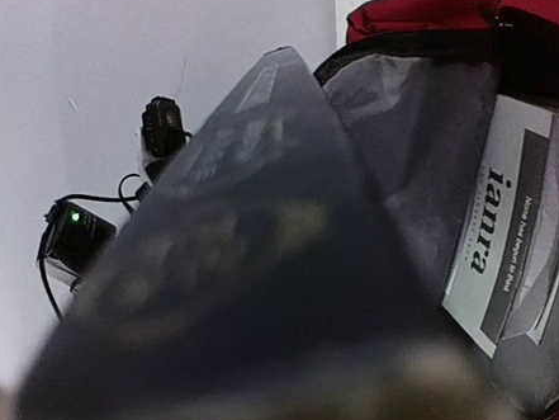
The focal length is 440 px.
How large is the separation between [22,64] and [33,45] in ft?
0.123

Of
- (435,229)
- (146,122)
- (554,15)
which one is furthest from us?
(146,122)

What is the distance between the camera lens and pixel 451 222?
26.3 centimetres

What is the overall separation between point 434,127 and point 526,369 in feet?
0.574

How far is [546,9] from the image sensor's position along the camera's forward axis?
155mm

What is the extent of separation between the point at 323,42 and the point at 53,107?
475 millimetres

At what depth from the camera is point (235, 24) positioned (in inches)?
27.33

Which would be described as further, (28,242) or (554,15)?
(28,242)

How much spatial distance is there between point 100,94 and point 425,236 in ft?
1.982

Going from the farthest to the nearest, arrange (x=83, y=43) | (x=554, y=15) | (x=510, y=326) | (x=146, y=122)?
(x=83, y=43) → (x=146, y=122) → (x=510, y=326) → (x=554, y=15)

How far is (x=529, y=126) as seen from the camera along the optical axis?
0.645 feet

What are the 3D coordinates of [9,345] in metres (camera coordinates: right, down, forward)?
(-0.540, 0.254, 0.725)

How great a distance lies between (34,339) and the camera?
73.3 centimetres

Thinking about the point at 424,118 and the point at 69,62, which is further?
the point at 69,62

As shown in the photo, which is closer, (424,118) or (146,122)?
(424,118)

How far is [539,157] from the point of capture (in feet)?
0.638

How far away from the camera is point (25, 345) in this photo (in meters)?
0.732

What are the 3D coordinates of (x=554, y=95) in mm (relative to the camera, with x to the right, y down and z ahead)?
(142, -63, 192)

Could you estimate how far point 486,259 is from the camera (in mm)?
246

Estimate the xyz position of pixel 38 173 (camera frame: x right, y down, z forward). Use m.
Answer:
(-0.419, -0.070, 0.683)

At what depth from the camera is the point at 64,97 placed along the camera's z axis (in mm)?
667

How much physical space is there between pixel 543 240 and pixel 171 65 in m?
0.635

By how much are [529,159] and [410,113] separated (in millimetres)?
81
